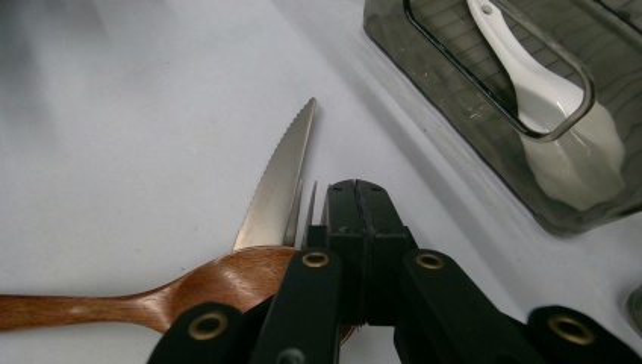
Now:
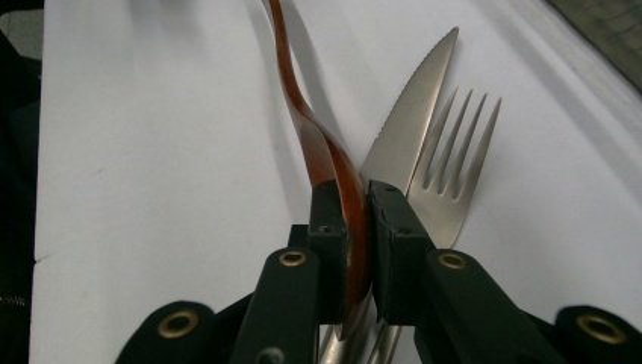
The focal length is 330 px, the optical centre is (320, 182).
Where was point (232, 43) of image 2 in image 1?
[87, 128]
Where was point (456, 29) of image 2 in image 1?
[313, 100]
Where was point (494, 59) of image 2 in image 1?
[353, 126]
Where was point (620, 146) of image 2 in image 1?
[464, 205]
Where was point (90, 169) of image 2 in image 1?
out of view
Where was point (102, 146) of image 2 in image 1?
out of view
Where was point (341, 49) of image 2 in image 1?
[204, 126]
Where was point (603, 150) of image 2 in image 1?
[451, 211]
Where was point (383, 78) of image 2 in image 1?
[247, 155]
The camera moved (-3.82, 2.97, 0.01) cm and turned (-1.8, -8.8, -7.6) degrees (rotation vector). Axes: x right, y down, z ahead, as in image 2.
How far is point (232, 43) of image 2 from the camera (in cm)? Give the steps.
Match in image 1: (87, 128)
Lens distortion: small
With the camera's turn undone = (87, 128) rotated by (1.8, 8.8, 7.6) degrees = (163, 98)
Disparity in x = 163 - 232 = -69 px
Pixels from centre = 163 - 320 = -157 px
Depth = (focal length * move right - pixels from centre * move ahead) / disparity = (330 * (-3.82) - (-157) * 0.01) / (-69) = (-1260.6 - (-1.57)) / (-69) = -1259.03 / (-69) = 18.2 cm
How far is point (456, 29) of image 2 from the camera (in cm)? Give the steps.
Match in image 1: (313, 100)
Lens distortion: small
With the camera's turn undone = (313, 100) rotated by (1.8, 8.8, 7.6) degrees = (376, 91)
Disparity in x = 376 - 456 = -80 px
Pixels from centre = 376 - 320 = 56 px
Depth = (focal length * move right - pixels from centre * move ahead) / disparity = (330 * (-3.82) - 56 * 0.01) / (-80) = (-1260.6 - 0.56) / (-80) = -1261.16 / (-80) = 15.8 cm
